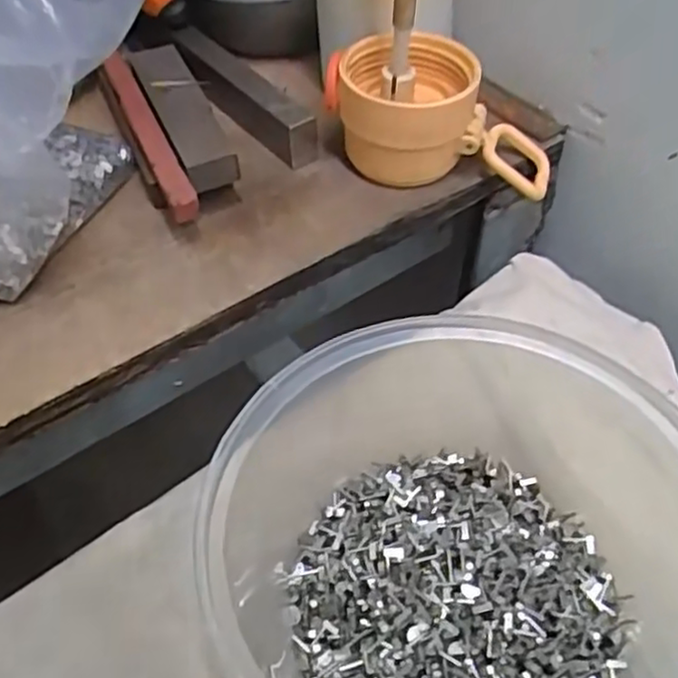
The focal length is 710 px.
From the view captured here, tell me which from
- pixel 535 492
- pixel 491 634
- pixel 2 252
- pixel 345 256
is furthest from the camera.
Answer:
pixel 345 256

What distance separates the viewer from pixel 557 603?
21.9cm

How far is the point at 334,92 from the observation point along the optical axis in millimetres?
333

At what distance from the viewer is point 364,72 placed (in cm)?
34.9

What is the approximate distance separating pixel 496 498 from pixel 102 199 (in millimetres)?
228

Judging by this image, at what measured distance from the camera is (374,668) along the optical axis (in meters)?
0.220

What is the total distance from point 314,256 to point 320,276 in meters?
0.012

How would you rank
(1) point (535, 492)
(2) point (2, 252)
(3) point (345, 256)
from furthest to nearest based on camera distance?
(3) point (345, 256), (2) point (2, 252), (1) point (535, 492)

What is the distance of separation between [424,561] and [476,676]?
0.036m

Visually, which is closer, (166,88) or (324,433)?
(324,433)

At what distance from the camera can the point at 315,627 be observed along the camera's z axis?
23.2 cm

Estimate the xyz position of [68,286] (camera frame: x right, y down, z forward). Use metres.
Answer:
(-0.118, -0.023, 0.311)

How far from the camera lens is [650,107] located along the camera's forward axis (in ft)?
1.203

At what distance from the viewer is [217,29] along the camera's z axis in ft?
1.341

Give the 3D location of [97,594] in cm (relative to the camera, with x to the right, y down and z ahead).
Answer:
(-8.5, 9.0, 25.1)

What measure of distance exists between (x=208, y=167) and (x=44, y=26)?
0.275ft

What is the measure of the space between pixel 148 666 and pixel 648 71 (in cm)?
34.1

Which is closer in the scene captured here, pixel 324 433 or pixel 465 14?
pixel 324 433

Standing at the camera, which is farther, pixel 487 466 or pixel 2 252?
pixel 2 252

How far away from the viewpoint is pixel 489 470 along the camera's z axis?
25.5 centimetres

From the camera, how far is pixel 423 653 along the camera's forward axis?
0.712 feet

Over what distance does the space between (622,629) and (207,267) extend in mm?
212

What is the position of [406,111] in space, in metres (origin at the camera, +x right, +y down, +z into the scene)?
(0.029, -0.099, 0.310)
